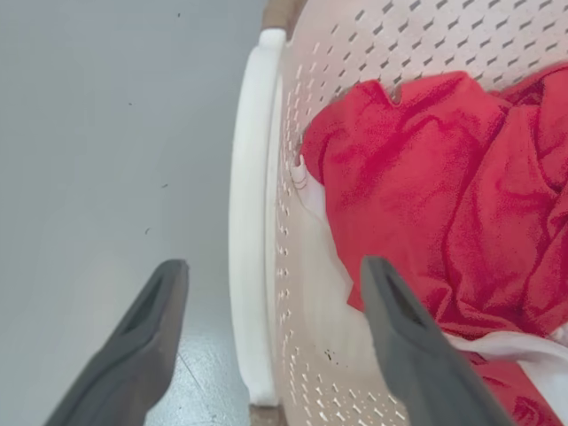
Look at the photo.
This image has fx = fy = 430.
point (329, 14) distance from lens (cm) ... 19.0
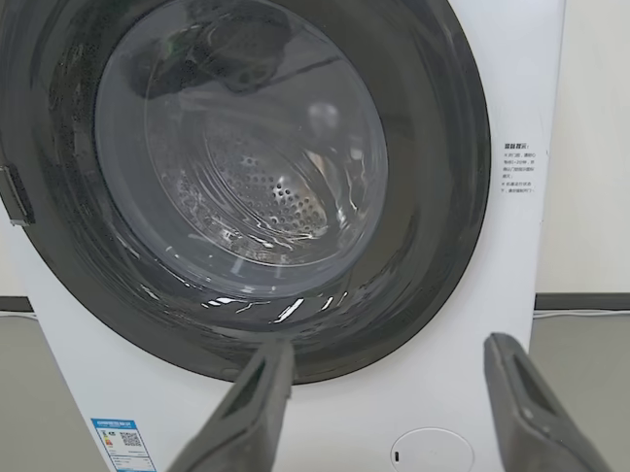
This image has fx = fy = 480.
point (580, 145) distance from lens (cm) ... 91.5
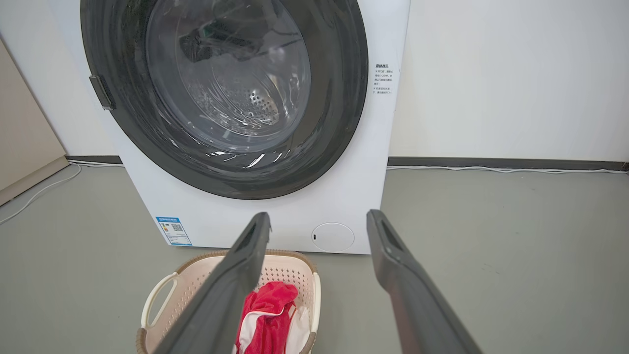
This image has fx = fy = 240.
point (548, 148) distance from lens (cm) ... 99.7
